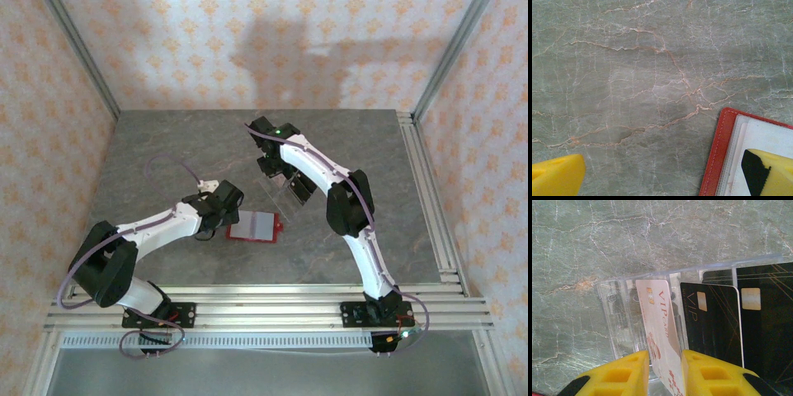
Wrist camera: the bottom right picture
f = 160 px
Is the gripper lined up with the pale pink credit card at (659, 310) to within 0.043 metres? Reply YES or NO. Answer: YES
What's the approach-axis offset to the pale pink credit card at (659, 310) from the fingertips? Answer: Roughly 0.024 metres ahead of the tips.
